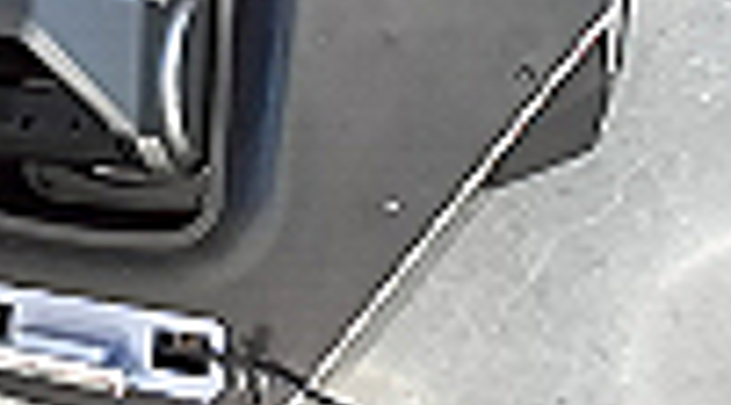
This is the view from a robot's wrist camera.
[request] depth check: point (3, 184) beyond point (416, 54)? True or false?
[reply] True.
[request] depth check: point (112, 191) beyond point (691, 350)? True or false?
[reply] False.
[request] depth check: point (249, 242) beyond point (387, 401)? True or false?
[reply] False.
